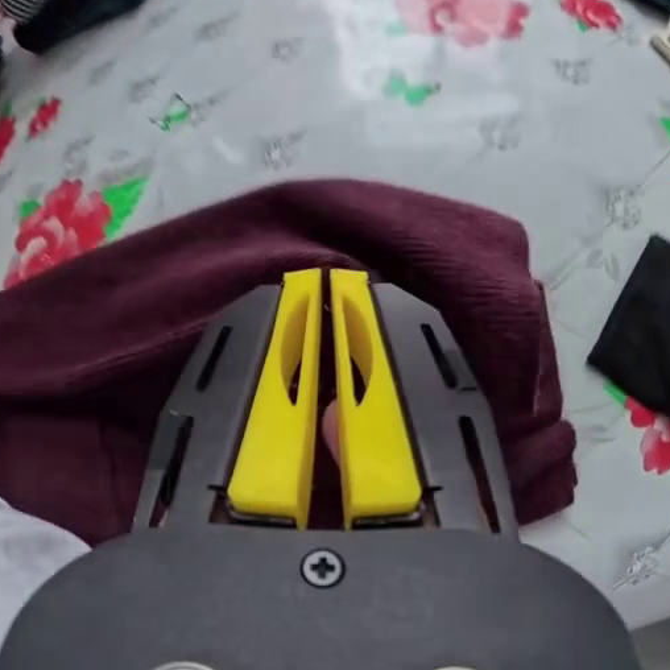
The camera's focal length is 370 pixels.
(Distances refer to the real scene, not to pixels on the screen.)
Judging from the image, how far is the spot at pixel (380, 28) from the spot at pixel (625, 408)?
~52.9 centimetres

Which is farther out, the spot at pixel (625, 408) or the spot at pixel (404, 110)?
The spot at pixel (404, 110)

Does the spot at pixel (326, 104) lie beyond 27 centimetres of the camera?
Yes

Tell me how far into the scene the spot at pixel (380, 28) sits, measured from the camera.
~37.7 centimetres

How much distance lies between the spot at pixel (404, 110) and the spot at pixel (326, 104), point to point?
~9.4 centimetres

Tell me how far into the scene the spot at pixel (606, 369) sits, measured from the camera.
~29.9 centimetres

